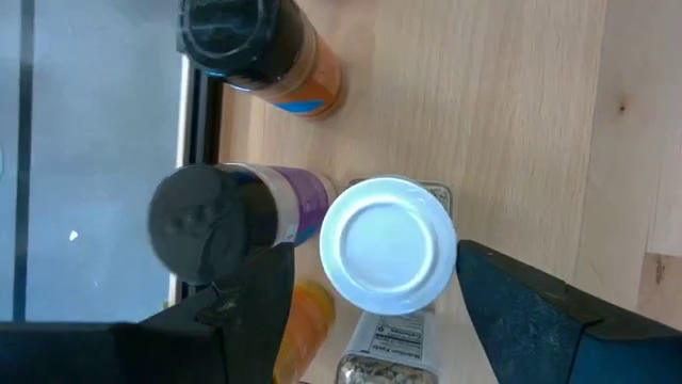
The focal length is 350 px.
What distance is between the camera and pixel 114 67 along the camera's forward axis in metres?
0.319

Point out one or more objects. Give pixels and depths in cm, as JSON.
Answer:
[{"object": "purple-labelled jar", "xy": [289, 203], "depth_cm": 15.0}, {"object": "white-capped jar", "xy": [389, 245], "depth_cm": 10.9}]

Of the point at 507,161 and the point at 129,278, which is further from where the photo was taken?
the point at 129,278

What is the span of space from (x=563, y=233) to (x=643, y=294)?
8.8cm

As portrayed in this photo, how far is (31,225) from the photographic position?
357mm

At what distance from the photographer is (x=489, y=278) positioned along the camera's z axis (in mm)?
86

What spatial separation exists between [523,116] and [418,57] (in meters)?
0.071

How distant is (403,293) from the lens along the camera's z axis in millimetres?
107

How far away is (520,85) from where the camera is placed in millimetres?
195

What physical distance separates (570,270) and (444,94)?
0.405 feet

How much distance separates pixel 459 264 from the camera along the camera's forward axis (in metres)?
0.103

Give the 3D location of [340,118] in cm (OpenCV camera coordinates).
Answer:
(-0.2, -4.9, 22.1)

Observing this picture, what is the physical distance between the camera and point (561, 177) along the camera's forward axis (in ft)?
0.630

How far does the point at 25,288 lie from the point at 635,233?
1.806 ft

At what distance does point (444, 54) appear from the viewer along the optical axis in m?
0.204

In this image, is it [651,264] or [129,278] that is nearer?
[651,264]

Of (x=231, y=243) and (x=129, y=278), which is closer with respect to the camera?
(x=231, y=243)

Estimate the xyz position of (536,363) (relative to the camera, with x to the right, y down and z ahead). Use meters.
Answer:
(0.039, 0.034, 0.069)
